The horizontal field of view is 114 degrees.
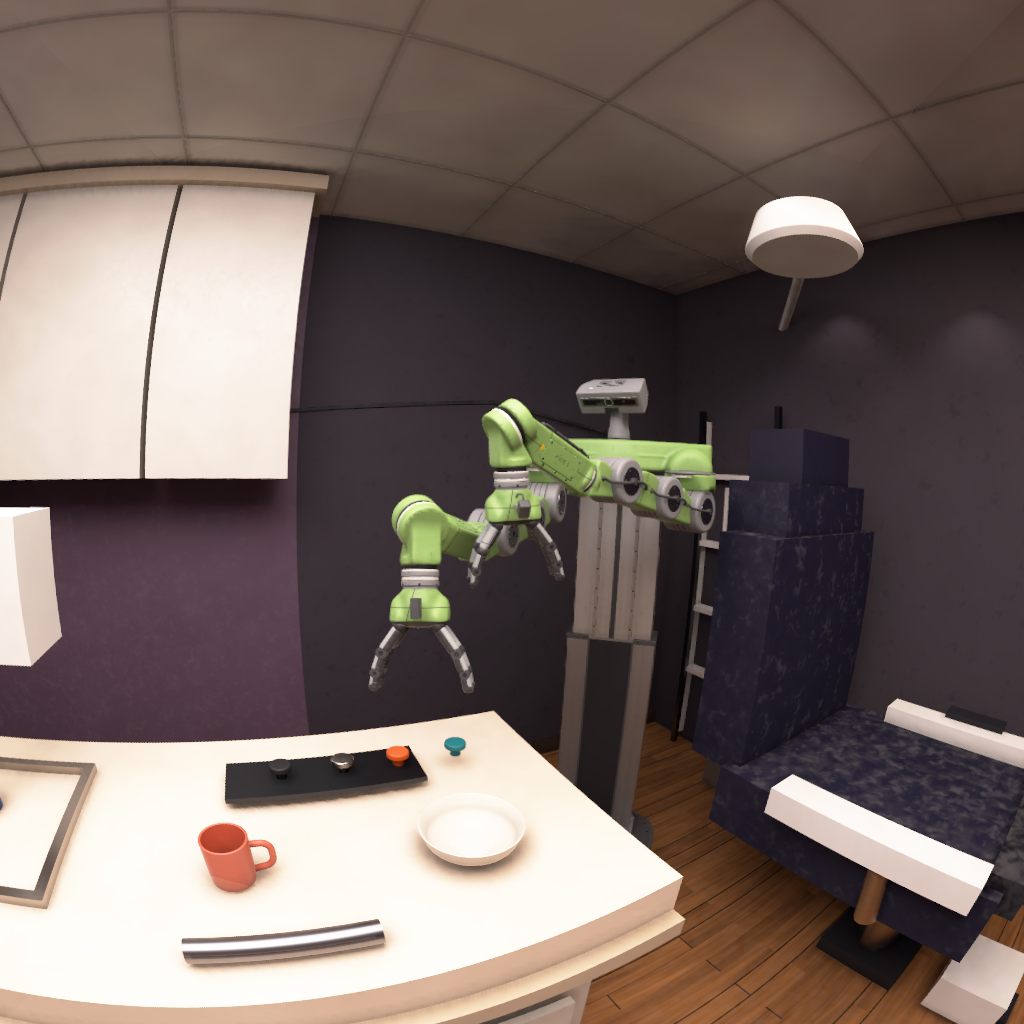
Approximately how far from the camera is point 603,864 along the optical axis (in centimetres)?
66.6

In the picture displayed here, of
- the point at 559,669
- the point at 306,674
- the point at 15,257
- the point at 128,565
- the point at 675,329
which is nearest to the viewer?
the point at 15,257

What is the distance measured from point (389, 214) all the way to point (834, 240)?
5.587 feet

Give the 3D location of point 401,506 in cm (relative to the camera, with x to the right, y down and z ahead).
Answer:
(-17.3, -0.9, 79.8)

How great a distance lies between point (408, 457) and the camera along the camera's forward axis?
84.17 inches

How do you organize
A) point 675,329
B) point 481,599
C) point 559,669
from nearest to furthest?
point 481,599 → point 559,669 → point 675,329

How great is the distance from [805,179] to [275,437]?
2.042m

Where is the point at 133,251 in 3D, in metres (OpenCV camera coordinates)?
(-1.288, -0.887, 1.267)

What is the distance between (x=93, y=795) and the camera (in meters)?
0.623

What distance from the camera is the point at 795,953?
106.7 cm

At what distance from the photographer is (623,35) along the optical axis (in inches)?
33.33

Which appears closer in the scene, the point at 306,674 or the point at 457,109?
the point at 457,109

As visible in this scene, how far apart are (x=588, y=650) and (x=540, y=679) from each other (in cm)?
109.1

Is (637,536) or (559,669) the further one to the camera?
(559,669)

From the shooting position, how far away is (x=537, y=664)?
8.282 ft

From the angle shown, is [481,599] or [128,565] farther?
[481,599]

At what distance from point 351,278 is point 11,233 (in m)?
1.443

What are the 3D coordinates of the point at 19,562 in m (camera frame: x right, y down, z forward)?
(-0.765, 0.078, 0.540)

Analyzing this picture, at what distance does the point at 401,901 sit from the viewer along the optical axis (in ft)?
1.868

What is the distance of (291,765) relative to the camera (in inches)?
33.44

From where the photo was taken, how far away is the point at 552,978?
1.648ft

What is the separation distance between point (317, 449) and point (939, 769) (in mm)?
2493

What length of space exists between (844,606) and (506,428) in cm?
136.8
